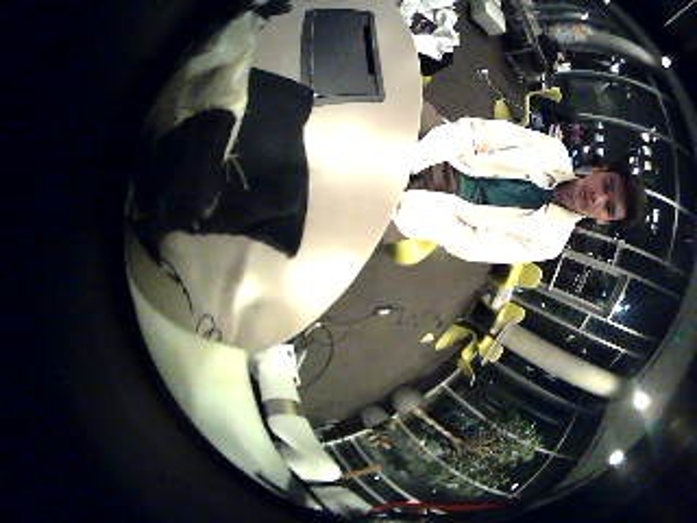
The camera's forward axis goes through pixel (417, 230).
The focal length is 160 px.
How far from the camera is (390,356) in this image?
1608 millimetres

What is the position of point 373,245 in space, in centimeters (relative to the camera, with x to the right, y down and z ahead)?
(-8.2, 2.7, 29.4)

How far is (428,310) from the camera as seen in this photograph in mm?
1767

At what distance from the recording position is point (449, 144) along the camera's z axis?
19.75 inches

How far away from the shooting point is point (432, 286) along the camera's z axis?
170.1cm

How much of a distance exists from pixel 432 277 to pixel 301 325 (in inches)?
59.07

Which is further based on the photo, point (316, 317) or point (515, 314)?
point (515, 314)

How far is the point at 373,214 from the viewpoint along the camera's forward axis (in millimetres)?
280

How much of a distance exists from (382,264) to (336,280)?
99.5 centimetres

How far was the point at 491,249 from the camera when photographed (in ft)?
1.710

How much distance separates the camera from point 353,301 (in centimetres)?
114.9

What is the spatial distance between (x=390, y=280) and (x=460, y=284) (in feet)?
3.682

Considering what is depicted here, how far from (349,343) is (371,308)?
41.8cm

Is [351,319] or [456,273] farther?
[456,273]

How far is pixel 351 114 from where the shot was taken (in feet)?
0.685

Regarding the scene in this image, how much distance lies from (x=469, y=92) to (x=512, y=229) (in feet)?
5.317

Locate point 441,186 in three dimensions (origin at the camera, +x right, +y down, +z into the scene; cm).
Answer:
(8.3, -15.9, 57.7)

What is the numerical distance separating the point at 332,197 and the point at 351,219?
0.048 m

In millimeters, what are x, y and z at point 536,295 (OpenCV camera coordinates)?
(2776, 1519, 3134)

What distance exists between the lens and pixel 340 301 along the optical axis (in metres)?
1.079

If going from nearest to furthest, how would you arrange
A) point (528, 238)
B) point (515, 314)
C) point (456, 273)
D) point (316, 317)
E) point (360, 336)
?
1. point (316, 317)
2. point (528, 238)
3. point (360, 336)
4. point (456, 273)
5. point (515, 314)

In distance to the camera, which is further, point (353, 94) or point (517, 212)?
point (517, 212)

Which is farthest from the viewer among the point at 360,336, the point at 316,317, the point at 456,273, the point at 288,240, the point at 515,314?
the point at 515,314
